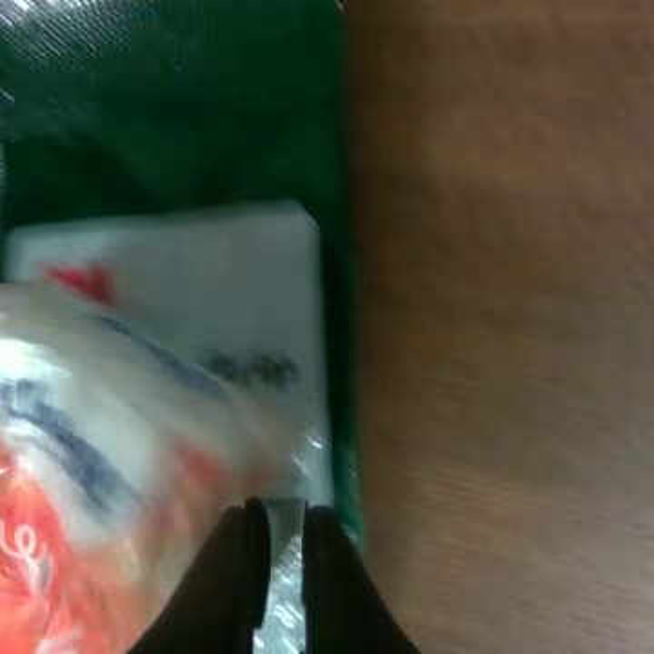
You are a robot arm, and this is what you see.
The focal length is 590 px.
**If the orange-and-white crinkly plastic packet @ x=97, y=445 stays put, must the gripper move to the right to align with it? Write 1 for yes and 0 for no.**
0

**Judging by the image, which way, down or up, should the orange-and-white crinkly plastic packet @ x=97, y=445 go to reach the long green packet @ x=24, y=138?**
Up

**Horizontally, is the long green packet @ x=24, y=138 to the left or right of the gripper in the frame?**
Left

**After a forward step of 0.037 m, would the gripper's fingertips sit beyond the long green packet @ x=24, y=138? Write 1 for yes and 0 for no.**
0

